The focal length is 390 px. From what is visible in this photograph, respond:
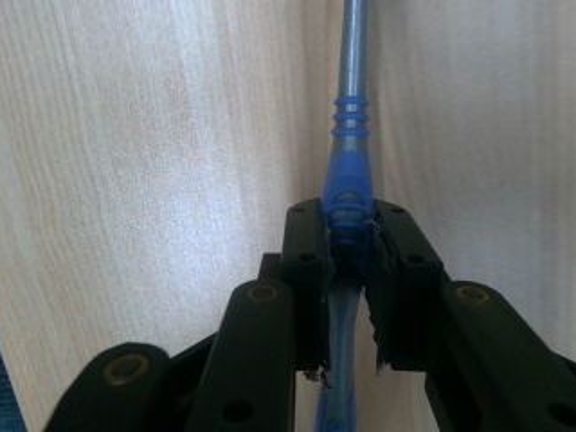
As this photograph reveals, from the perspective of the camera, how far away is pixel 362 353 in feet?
0.429

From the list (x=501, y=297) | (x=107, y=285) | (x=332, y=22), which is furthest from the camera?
(x=107, y=285)

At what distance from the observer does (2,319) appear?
0.133m

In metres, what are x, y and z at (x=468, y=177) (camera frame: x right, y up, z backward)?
(0.055, 0.012, -0.116)

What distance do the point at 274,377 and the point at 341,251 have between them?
43mm

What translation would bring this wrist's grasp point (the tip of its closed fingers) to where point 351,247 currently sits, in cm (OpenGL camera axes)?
(0.1, 0.1, 2.0)

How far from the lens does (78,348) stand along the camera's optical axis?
135 millimetres

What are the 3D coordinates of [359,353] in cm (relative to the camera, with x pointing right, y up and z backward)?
(2.4, -4.7, -13.1)

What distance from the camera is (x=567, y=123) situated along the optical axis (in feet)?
0.366

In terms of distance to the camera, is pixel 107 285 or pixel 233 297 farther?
pixel 107 285

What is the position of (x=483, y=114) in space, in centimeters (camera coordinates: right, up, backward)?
(5.7, 3.0, -11.2)

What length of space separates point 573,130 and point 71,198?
0.153 m

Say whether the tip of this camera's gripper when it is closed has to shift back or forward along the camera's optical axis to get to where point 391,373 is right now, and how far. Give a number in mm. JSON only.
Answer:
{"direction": "forward", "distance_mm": 21}

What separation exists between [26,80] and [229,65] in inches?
2.31

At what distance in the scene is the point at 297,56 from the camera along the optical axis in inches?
4.34

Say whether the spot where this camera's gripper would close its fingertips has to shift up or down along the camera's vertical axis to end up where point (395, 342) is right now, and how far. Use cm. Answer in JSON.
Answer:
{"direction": "down", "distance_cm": 1.7}

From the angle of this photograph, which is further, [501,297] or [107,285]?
[107,285]

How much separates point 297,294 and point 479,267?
0.076 metres

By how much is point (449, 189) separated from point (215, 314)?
0.085 meters

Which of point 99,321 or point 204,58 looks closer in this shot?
point 204,58

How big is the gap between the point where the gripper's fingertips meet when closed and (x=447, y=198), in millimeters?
38

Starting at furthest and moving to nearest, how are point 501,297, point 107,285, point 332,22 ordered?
point 107,285 > point 332,22 > point 501,297

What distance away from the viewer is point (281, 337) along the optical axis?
0.062 m

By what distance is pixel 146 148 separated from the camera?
0.387 feet

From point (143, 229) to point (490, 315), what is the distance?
10.0 cm

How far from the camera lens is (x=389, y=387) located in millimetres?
134

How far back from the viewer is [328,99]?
113 millimetres
